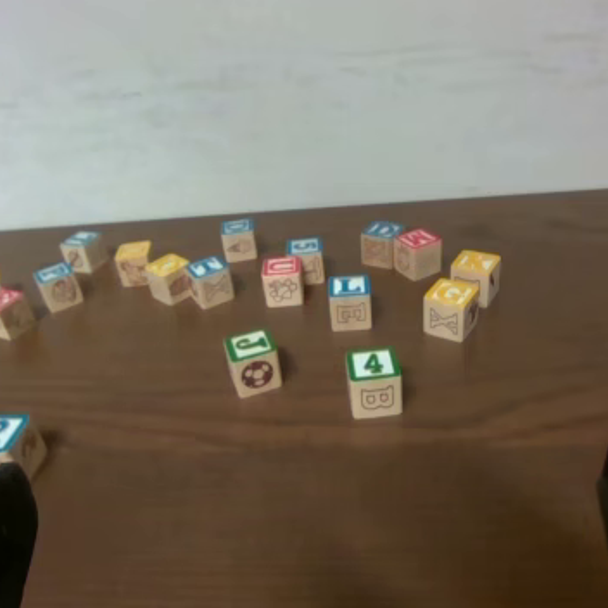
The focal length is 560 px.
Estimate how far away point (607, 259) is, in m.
0.46
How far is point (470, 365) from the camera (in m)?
0.37
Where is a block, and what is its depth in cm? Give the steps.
Location: (249, 348)
Endpoints: (247, 334), (261, 393)
Size in the image = sqrt((261 - 247)^2 + (393 - 334)^2) = 61 px
Real size: about 4.0 cm
Distance = focal length * real size / size in the image = 560 * 4.0 / 61 = 36.7 cm
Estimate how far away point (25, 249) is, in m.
0.61
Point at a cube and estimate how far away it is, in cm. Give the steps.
Location: (449, 320)
Endpoints: (450, 280), (450, 339)
Size in the image = 339 - 280 = 59 px
Real size: about 4.1 cm
Distance = focal length * real size / size in the image = 560 * 4.1 / 59 = 38.9 cm
